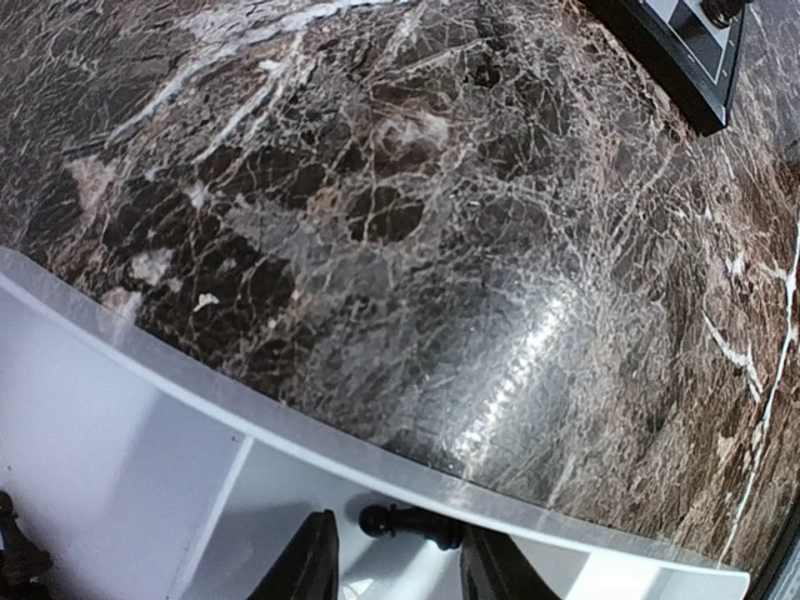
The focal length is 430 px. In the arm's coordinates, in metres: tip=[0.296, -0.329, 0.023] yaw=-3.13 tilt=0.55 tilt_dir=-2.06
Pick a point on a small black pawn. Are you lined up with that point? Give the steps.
Small black pawn: at (379, 521)
Spot straight below the gripper: (398, 526)
Gap right in the picture ≈ -0.004 m
Gap up in the picture ≈ 0.001 m
Picture right, in the arm's axes = (cos(yaw), sin(yaw)) = (cos(-3.13), sin(-3.13)) = (-1.000, -0.012)
Picture up, in the arm's axes = (-sin(yaw), cos(yaw)) = (0.012, -1.000)
Move = gap right · picture right + gap up · picture up = -0.004 · (-1.000, -0.012) + 0.001 · (0.012, -1.000) = (0.004, -0.001) m
Goal = tip + move = (0.296, -0.329) + (0.004, -0.001) = (0.300, -0.330) m
Distance to move = √(0.004² + (-0.001)²) = 0.004 m
Lined up (within 0.02 m)? 0.004 < 0.02, so yes
